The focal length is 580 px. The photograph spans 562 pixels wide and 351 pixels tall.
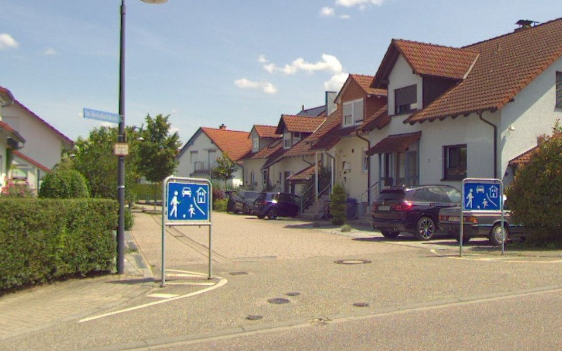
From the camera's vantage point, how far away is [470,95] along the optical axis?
20.8m

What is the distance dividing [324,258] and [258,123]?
3958cm

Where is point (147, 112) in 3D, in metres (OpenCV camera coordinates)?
(-9.71, -4.43, 42.84)

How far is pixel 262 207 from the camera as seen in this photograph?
109ft

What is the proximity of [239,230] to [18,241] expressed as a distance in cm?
1311

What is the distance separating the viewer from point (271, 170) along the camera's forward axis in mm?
47226

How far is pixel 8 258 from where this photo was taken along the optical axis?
7.90 metres

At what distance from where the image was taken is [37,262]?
8649 millimetres

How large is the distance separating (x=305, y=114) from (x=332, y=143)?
15.1 metres

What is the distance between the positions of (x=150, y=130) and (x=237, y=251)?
31098mm

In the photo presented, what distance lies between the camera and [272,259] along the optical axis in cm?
1187

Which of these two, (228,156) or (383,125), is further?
(228,156)

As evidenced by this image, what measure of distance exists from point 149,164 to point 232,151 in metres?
18.5

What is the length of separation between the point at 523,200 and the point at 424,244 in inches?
101

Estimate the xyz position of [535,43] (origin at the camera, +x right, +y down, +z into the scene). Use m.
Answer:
(10.00, -4.98, 22.00)

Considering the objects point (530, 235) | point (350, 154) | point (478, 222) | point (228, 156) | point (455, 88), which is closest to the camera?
point (530, 235)

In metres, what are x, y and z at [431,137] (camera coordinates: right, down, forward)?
(6.11, -1.49, 23.12)

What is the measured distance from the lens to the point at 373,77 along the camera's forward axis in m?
26.1

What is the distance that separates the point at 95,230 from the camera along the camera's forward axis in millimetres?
9693

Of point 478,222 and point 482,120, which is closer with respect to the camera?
point 478,222

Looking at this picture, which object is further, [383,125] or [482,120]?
[383,125]

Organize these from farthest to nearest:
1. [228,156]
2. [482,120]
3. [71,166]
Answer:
[228,156] → [71,166] → [482,120]

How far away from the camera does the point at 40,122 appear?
35.6 meters
